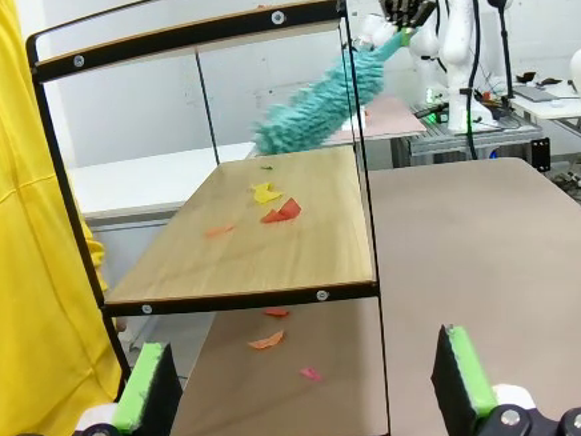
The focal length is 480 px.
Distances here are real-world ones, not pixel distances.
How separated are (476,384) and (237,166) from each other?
58.1cm

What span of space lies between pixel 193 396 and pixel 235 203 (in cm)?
20.8

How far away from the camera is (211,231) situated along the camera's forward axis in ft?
1.46

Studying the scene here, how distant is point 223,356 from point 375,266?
0.27 metres

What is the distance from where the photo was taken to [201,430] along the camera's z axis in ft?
1.37

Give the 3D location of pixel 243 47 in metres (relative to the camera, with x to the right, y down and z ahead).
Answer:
(-0.350, -1.286, 3.477)

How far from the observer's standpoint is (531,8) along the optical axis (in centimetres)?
320.5

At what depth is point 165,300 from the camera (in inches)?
13.06

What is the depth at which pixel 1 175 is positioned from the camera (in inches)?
18.96

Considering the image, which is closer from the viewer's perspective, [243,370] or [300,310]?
[243,370]

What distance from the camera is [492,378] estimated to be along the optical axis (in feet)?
1.38

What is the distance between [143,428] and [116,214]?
1.15 metres

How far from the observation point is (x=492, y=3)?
2.10 metres

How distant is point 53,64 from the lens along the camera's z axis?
10.86 inches

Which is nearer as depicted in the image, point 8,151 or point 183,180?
point 8,151

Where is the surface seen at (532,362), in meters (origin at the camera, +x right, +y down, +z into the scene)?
(0.243, 0.145, 0.429)

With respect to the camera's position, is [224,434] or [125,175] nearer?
[224,434]

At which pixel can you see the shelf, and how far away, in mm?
(241, 248), 397 mm
